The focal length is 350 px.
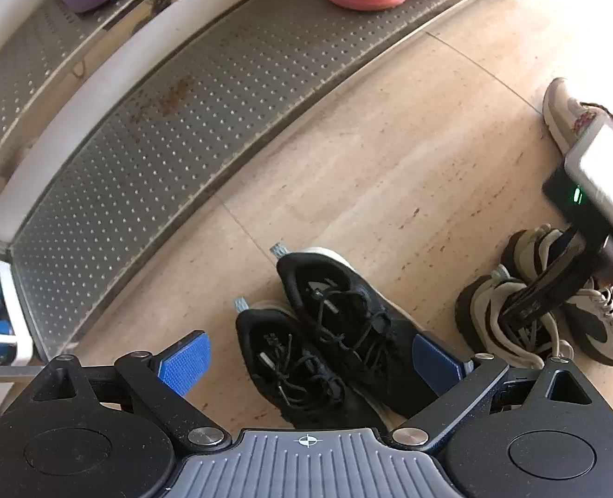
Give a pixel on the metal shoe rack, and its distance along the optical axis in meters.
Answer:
(192,118), 0.488 meters

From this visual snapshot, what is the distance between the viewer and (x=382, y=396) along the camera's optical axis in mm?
352

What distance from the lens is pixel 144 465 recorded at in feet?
0.159

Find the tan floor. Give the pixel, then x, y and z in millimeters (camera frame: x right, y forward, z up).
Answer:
[397, 160], at (129, 470, 126)

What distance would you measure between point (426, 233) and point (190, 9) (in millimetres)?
554

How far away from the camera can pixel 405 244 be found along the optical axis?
1.449 feet

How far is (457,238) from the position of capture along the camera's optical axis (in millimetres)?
430

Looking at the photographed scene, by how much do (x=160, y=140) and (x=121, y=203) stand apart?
0.116 meters

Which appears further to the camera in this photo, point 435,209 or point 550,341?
point 435,209

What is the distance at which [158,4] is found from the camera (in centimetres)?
21.0

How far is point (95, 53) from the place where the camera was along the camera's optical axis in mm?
202

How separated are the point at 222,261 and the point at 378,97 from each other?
0.344 meters

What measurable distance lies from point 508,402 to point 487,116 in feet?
1.666

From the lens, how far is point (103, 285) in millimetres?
459

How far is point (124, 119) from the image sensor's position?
51.9 cm

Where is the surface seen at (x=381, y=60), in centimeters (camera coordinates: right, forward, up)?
(12.2, 50.0, 31.1)

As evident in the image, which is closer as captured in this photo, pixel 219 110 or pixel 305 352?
pixel 305 352

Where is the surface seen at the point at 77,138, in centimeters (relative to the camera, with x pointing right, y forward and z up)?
(-43.1, 52.0, 21.0)

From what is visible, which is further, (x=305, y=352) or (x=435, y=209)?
(x=435, y=209)
